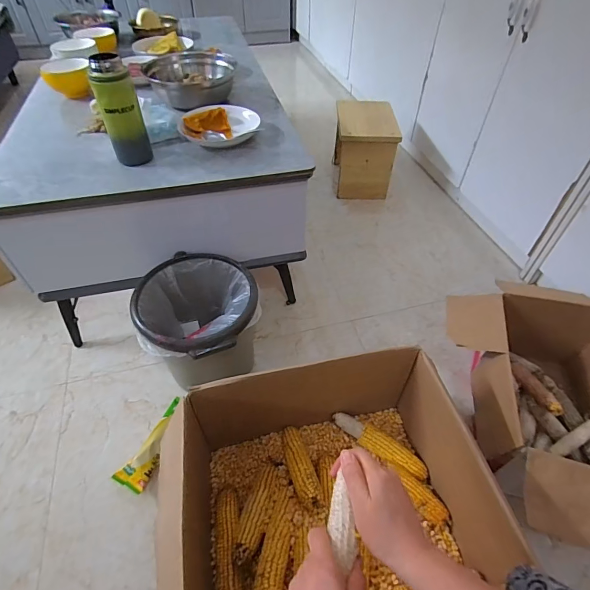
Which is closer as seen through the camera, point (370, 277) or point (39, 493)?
point (39, 493)

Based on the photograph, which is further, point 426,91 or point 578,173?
point 426,91

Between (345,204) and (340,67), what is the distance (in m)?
1.235

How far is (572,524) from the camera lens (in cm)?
61.6

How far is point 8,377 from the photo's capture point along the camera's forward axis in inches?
40.28

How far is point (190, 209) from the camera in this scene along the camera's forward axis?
1015mm

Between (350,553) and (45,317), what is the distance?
1.141 m

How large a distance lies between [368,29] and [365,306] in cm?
151.8

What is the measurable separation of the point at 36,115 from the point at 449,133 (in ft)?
4.465

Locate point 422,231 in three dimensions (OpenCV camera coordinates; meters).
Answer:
(0.476, -0.237, 1.406)

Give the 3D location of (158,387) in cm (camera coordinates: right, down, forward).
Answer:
(-35.5, 24.2, 97.8)

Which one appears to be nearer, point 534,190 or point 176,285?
point 176,285

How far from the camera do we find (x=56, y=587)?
70.7cm

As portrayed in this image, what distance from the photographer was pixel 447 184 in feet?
5.037

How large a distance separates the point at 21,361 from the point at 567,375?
1.477 meters

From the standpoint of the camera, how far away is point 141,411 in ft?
3.074

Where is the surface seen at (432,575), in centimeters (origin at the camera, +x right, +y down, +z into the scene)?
(12.0, 24.6, 32.9)

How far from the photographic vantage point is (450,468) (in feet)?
2.313

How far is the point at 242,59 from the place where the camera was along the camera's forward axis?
1.279m

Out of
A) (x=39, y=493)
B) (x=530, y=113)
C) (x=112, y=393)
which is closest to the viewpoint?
(x=39, y=493)

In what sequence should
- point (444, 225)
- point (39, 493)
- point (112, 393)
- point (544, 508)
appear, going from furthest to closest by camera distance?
point (444, 225), point (112, 393), point (39, 493), point (544, 508)

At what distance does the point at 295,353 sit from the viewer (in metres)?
1.055

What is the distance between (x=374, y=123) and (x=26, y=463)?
1454 millimetres
